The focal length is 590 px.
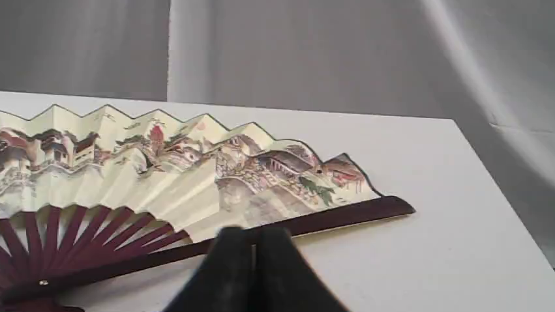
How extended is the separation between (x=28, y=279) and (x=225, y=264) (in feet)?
1.108

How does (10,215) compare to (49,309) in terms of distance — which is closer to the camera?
(49,309)

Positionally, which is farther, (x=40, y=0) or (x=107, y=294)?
(x=40, y=0)

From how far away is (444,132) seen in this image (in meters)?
0.671

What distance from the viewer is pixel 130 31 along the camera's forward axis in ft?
4.468

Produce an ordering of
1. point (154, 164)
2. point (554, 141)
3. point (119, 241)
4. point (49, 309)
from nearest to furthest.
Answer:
point (49, 309), point (119, 241), point (154, 164), point (554, 141)

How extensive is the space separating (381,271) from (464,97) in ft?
3.630

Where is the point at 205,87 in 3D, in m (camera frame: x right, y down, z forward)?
(-0.179, -0.169, 1.439)

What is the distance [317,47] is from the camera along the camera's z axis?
1.413 m

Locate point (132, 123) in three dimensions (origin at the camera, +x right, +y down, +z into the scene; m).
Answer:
(-0.154, -0.035, 0.618)

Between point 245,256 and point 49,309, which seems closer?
point 245,256

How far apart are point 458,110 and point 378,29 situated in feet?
0.948

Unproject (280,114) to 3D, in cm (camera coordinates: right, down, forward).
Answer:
(0.3, -4.8, 67.7)

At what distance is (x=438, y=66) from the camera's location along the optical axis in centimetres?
143.1

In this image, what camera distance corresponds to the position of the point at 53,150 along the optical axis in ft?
1.802

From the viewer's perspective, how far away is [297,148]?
1.930 ft

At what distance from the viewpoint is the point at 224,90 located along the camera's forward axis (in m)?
1.447

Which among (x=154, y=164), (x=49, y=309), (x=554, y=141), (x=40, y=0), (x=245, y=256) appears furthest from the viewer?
(x=554, y=141)

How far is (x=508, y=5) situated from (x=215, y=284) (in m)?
1.459

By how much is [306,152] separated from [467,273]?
194mm

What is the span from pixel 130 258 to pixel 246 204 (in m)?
0.119

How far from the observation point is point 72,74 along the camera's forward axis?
142.3 cm

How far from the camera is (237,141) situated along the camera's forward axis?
58.5 cm
